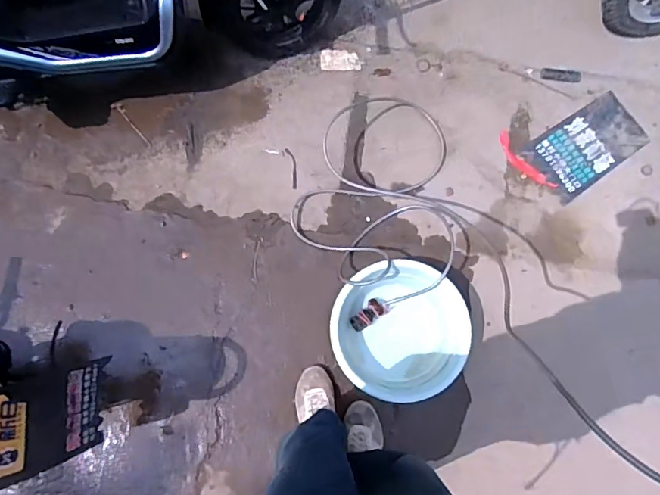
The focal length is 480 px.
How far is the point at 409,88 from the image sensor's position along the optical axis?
1456 mm

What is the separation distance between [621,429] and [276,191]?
115.0 cm

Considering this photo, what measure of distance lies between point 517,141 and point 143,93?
112.3 centimetres

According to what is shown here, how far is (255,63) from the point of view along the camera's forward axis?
145.5 cm

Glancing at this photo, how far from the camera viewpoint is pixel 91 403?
115.4 centimetres

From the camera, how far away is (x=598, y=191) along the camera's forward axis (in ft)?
4.492

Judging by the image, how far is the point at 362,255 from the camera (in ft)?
4.639

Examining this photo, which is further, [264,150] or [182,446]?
[264,150]

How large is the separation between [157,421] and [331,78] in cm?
110.7

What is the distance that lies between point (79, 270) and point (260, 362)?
577 mm

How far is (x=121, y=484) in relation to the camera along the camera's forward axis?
4.117ft

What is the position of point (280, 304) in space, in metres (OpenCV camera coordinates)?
(-0.141, 0.163, 1.359)

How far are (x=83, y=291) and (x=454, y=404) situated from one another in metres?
1.079

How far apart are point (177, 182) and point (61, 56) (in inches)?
16.79

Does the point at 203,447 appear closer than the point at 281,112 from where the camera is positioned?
Yes

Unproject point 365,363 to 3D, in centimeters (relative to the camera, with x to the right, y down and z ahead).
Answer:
(10.0, 32.3, 132.4)

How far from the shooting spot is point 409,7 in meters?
1.462

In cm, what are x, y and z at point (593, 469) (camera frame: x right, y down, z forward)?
(67.9, 57.3, 123.0)

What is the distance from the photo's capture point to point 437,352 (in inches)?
50.96

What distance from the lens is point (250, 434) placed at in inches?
51.02

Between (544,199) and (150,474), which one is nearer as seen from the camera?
(150,474)
